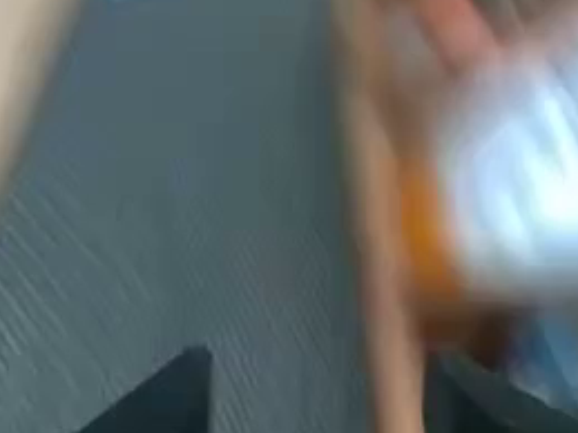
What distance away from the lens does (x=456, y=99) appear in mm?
213

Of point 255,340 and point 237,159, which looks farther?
point 237,159

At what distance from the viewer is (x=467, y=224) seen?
198 millimetres

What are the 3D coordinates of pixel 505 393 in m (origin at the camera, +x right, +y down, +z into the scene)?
(0.025, 0.021, 0.085)

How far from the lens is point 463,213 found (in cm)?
20.0

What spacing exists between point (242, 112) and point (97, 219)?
0.072 meters

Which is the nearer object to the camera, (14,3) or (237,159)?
(237,159)

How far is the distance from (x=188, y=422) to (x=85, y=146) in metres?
0.222

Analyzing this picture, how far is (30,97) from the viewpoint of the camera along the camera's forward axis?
30.6cm

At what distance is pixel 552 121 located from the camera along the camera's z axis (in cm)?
19.7

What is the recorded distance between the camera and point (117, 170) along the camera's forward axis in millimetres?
279

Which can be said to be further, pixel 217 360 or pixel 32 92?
pixel 32 92

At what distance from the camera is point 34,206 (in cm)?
27.0

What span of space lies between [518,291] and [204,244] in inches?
4.38

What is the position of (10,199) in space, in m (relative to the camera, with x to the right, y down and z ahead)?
(-0.106, -0.006, 0.273)

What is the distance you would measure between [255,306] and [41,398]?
75mm

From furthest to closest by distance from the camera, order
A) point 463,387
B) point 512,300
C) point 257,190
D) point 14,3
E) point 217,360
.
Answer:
point 14,3 > point 257,190 > point 217,360 > point 512,300 > point 463,387

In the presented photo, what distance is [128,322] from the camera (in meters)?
0.238

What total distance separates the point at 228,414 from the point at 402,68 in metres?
0.118

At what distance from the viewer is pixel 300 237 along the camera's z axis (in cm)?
25.5

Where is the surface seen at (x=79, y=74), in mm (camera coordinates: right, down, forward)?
(-90, -60, 311)

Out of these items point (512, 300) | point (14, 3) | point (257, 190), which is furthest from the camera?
point (14, 3)

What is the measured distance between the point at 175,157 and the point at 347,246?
0.078 meters
